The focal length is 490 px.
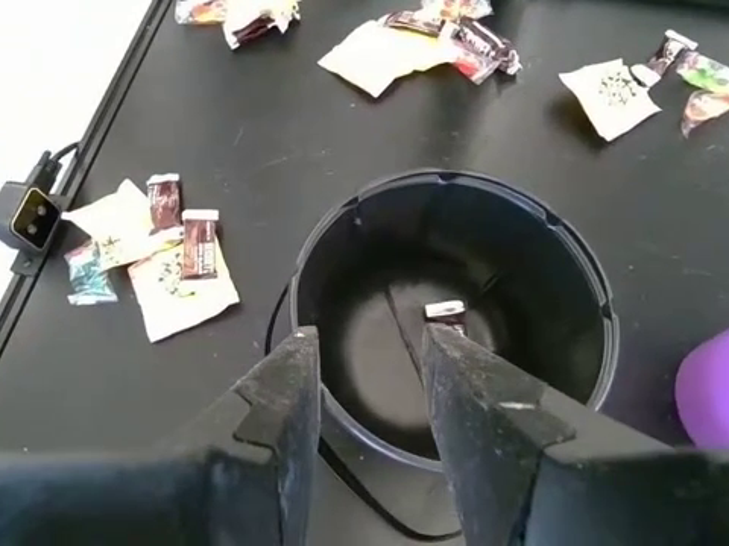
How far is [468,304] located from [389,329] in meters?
0.07

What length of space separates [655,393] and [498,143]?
0.25 metres

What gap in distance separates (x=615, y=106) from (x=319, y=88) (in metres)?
0.29

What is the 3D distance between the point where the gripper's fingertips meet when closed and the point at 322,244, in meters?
0.19

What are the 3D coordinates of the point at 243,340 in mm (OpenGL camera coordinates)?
(-98, -55, -393)

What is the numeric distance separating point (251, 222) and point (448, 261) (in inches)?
6.87

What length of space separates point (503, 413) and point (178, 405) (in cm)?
35.1

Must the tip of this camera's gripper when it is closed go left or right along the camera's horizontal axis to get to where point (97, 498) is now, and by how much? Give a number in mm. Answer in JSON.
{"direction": "left", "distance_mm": 20}

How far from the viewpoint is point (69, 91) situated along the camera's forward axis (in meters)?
0.48

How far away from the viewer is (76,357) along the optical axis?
1.236ft

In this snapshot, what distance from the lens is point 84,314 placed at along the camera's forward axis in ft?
1.28

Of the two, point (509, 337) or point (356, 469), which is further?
point (509, 337)

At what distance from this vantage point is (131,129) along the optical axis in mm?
463

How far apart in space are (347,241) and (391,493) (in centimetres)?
18.5

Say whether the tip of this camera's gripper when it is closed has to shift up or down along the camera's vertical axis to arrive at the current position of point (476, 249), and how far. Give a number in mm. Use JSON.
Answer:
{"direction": "up", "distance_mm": 36}

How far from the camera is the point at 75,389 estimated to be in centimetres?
36.7

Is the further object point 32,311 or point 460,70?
point 460,70

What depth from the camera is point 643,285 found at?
1.439 ft

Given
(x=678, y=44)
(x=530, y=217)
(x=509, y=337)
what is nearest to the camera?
(x=530, y=217)

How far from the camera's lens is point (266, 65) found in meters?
0.50

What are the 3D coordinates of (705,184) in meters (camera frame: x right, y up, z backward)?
(0.314, 0.082, -0.482)

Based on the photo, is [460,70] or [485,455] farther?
[460,70]

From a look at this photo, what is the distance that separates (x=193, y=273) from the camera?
1.289 ft

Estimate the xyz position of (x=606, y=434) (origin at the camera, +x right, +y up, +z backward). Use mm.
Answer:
(30, -20, -64)

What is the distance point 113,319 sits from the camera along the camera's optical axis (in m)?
0.39

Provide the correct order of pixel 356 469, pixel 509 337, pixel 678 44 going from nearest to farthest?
1. pixel 356 469
2. pixel 509 337
3. pixel 678 44

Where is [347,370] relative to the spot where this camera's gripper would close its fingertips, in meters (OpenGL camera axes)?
(-0.015, -0.058, -0.273)
